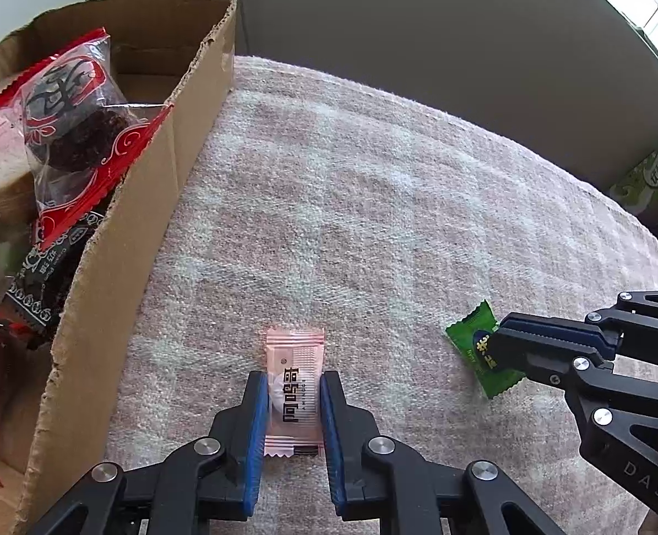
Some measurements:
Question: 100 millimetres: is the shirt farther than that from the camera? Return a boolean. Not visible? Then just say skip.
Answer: skip

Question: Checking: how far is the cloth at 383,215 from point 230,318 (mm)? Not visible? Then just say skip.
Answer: 92 millimetres

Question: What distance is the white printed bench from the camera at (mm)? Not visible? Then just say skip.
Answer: skip

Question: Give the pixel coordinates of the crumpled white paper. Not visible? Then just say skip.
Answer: skip

